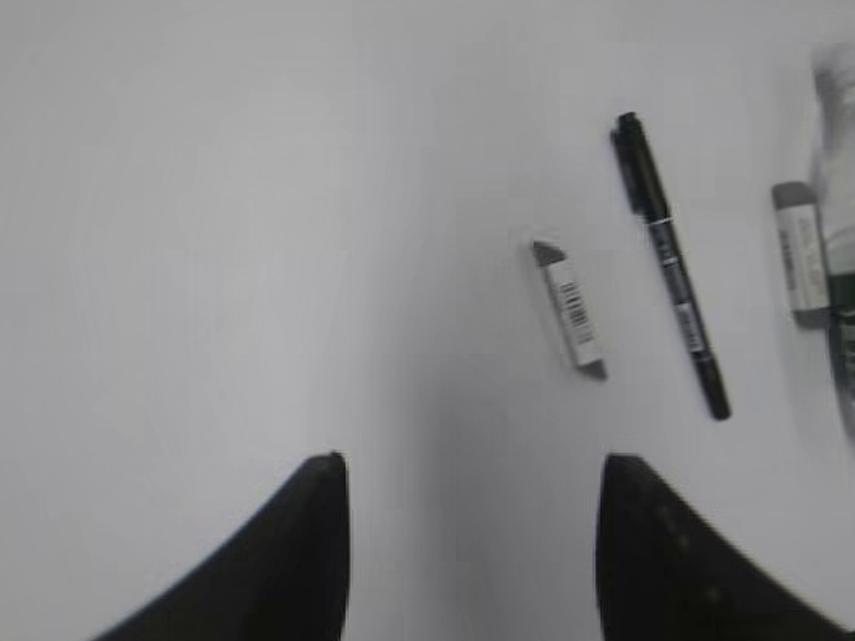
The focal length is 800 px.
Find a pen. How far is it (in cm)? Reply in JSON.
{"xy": [641, 177], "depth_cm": 34.2}
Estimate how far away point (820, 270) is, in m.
0.346
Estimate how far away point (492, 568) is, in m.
0.343
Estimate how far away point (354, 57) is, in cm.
34.0
